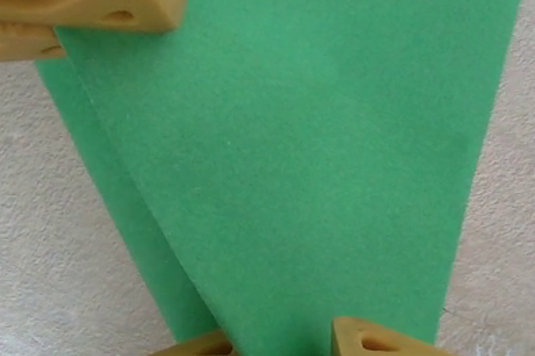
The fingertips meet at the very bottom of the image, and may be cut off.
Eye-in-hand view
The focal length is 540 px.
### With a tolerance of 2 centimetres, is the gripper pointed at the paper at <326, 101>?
No.

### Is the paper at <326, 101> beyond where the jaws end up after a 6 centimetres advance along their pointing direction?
No.

